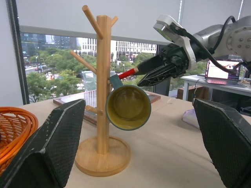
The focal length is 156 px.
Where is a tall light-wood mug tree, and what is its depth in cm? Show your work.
Location: (103, 97)
Edges: (101, 176), (110, 17)
Apparent size = sqrt((110 - 101)^2 + (176 - 17)^2) = 159 px
Actual size ≈ 28.2 cm
Distance = focal length * actual size / apparent size = 156 * 28.2 / 159 = 27.7 cm
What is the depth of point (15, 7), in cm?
63.3
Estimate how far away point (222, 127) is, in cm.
6.9
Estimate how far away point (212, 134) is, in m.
0.076
